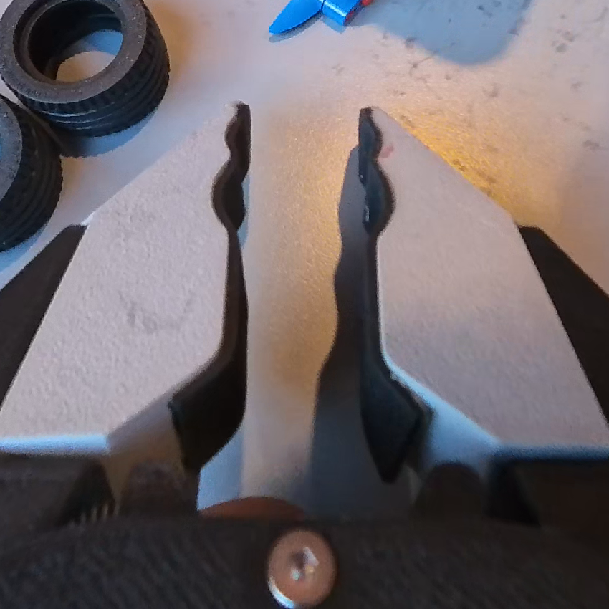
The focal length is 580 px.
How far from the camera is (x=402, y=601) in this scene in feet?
0.18

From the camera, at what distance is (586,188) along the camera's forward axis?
0.511 ft

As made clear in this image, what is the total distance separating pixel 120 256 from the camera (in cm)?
8.9

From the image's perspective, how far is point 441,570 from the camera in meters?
0.06

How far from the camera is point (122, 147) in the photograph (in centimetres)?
16.2

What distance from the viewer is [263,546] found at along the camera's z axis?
0.06m

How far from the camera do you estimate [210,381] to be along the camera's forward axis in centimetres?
7.4

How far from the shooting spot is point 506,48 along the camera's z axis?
0.16m
